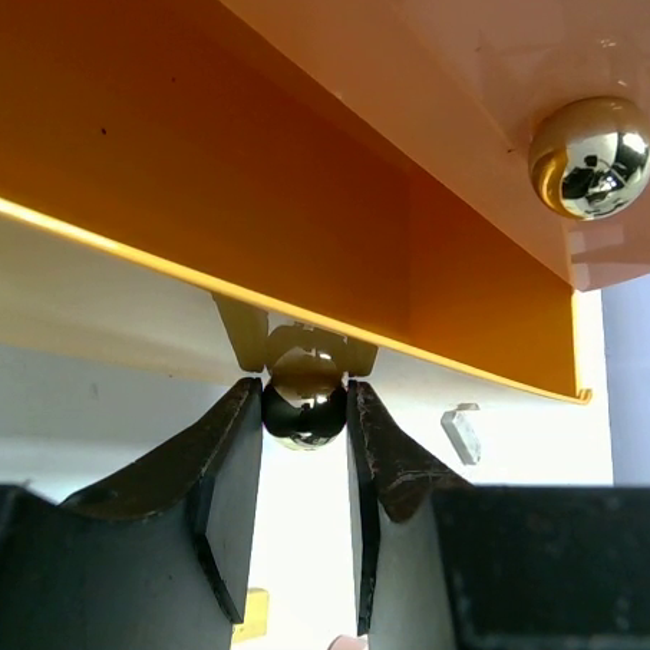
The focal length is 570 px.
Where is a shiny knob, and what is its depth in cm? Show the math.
Location: (591, 151)
Edge pixels: (580, 101), (603, 217)
Size in the image = sqrt((603 - 580)^2 + (217 - 101)^2) = 118 px
Real size ≈ 2.4 cm
Depth = focal length * real size / size in the image = 570 * 2.4 / 118 = 11.6 cm
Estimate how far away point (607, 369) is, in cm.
87.0
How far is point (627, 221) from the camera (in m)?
0.156
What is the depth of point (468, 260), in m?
0.242
